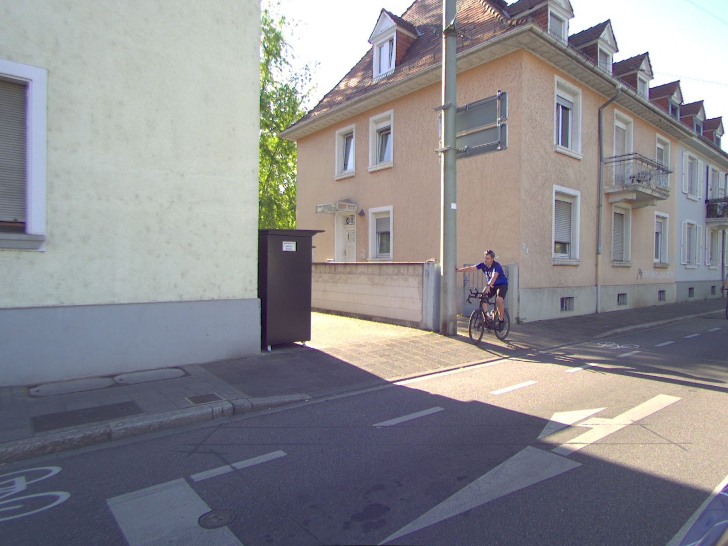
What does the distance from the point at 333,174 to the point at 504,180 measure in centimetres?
820

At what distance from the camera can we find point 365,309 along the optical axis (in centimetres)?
1170

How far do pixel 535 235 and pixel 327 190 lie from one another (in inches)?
371

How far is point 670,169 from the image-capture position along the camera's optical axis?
19.4m

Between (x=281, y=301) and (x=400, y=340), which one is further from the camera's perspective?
(x=400, y=340)

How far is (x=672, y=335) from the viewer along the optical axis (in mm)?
10618

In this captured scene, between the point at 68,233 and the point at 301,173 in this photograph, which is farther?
the point at 301,173

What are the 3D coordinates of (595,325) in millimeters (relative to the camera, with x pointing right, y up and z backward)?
(6009, -1305, -11611)

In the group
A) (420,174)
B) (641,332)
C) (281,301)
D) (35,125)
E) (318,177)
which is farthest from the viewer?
(318,177)

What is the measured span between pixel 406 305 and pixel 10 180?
24.7ft

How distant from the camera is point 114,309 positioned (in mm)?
5917

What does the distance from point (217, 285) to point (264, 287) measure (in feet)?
2.86

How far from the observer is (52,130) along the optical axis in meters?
5.52

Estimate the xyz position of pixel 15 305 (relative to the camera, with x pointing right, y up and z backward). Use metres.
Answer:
(-4.06, -0.37, -5.33)

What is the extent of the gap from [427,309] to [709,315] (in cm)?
1139

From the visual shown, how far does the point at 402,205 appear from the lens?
15528 millimetres

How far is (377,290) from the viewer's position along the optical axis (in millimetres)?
11340

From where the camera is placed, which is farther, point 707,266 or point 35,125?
point 707,266

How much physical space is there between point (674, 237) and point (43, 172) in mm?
22592

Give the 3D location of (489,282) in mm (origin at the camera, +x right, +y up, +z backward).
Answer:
(2543, -194, -9091)

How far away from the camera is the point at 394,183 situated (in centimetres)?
1584

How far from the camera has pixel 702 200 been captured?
22.2 m

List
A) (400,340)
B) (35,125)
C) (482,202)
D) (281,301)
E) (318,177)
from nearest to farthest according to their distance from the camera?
(35,125) < (281,301) < (400,340) < (482,202) < (318,177)
